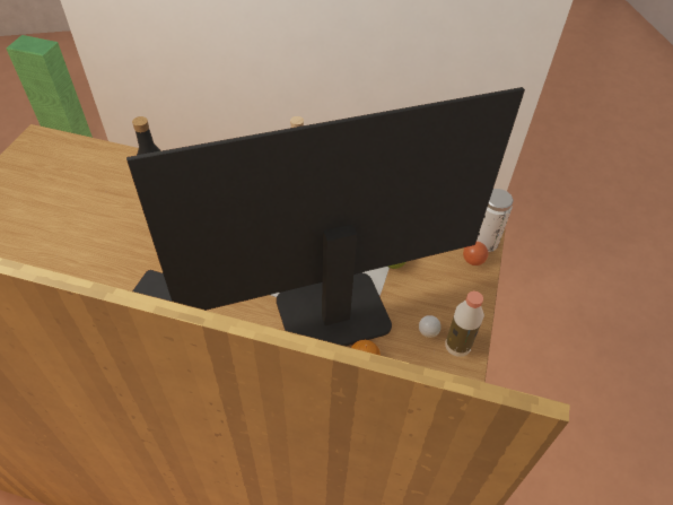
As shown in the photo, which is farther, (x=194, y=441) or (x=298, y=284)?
(x=298, y=284)

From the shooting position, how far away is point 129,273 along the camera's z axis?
1.325m

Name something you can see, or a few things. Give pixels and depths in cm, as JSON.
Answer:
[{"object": "ball", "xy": [429, 327], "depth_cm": 120.7}, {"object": "monitor", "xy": [323, 208], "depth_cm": 100.3}, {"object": "jar", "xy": [496, 218], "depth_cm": 130.1}]

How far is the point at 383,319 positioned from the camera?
49.25 inches

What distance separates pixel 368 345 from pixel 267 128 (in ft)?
2.957

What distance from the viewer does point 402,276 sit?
1343 mm

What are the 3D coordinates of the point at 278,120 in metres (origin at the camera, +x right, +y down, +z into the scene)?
(-0.174, -0.395, 1.773)

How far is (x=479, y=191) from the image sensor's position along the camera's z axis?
1.104 meters

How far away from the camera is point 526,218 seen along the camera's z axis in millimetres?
2516

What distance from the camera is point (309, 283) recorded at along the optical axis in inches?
45.31

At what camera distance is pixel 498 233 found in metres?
1.342

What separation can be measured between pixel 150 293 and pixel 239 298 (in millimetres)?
275

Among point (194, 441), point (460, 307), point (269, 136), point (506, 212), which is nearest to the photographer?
point (269, 136)

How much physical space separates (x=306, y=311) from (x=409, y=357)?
0.237 m

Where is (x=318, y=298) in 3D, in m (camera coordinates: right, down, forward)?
(-0.038, 0.101, 1.280)

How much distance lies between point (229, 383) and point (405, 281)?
0.661 meters

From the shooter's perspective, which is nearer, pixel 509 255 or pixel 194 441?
pixel 194 441

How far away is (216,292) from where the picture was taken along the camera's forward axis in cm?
108.0
